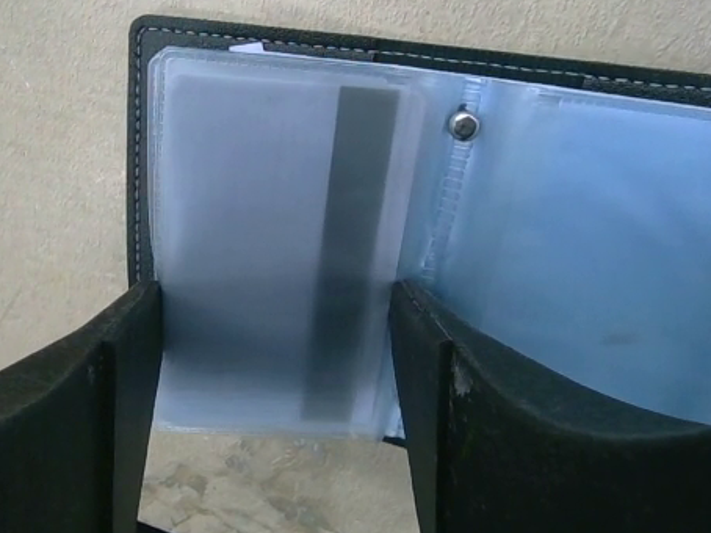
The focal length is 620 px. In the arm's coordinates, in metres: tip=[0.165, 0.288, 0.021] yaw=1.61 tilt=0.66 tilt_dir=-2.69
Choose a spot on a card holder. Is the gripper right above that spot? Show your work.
Card holder: at (594, 224)
Spot straight below the gripper: (278, 294)
Gap right in the picture ~ 0.068 m
Gap up in the picture ~ 0.021 m
Picture right, in the arm's axes = (cos(yaw), sin(yaw)) = (cos(1.61), sin(1.61)) = (-0.039, 0.999)
Picture up, in the arm's axes = (-sin(yaw), cos(yaw)) = (-0.999, -0.039)
Move = gap right * picture right + gap up * picture up = 0.068 * (-0.039, 0.999) + 0.021 * (-0.999, -0.039) = (-0.024, 0.067) m
New position = tip + move = (0.165, 0.288) + (-0.024, 0.067) = (0.141, 0.355) m
Length of the move = sqrt((-0.024)**2 + 0.067**2) = 0.071 m
Lined up (within 0.02 m)? 0.071 >= 0.02, so no
